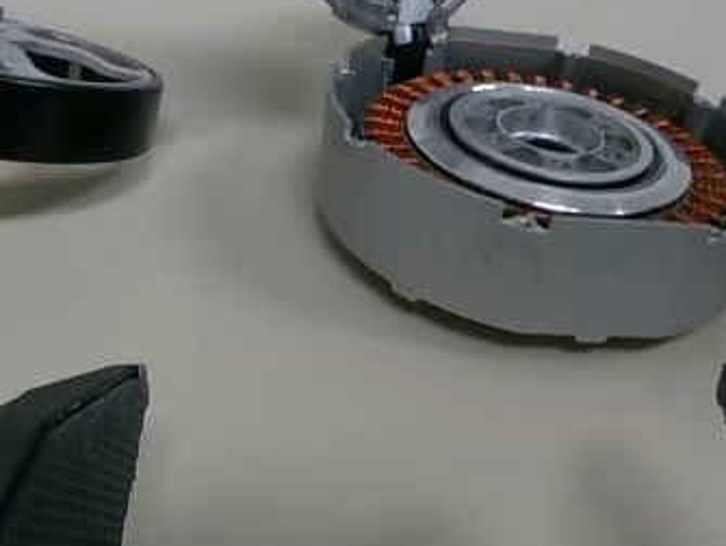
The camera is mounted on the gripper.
what's the real distance the spot at (x=408, y=339) to the spot at (x=191, y=538)
A: 9.6 cm B: 3.8 cm C: 6.0 cm
C

What's the distance to the housing at (x=538, y=271) from the camera position?
A: 8.7 cm B: 14.6 cm C: 24.6 cm
B

Depth of the spot at (x=191, y=538) from the viewer?
A: 22.4 cm B: 11.0 cm
B

Of the spot at (x=265, y=534) and the spot at (x=382, y=252), which has the smaller depth?
A: the spot at (x=265, y=534) B: the spot at (x=382, y=252)
A

Is it the spot at (x=542, y=297) or the spot at (x=206, y=226) that's farther from the camera?
A: the spot at (x=542, y=297) B: the spot at (x=206, y=226)
B

Camera-to-spot at (x=408, y=339) range?
A: 15.6 cm B: 25.9 cm C: 70.9 cm D: 42.8 cm
A

If you measured straight from the spot at (x=326, y=293) to the housing at (x=538, y=271) with a ruler, what would you get?
A: 1.9 cm B: 4.1 cm
B

What's the z-distance of the spot at (x=326, y=293) from the camera?
A: 9.2 cm B: 16.4 cm C: 29.3 cm
B

